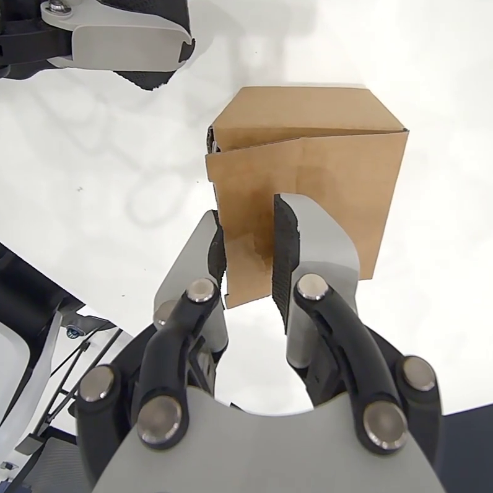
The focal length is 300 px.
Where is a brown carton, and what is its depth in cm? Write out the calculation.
Location: (328, 144)
Edges: (217, 200), (398, 174)
Apparent size = sqrt((398 - 217)**2 + (200 - 174)**2) = 183 px
Physical size ~ 7.8 cm
Depth = focal length * physical size / apparent size = 300 * 7.8 / 183 = 12.8 cm
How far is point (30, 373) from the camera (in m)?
0.427
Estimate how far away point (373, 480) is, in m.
0.049
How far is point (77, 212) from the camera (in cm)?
25.7
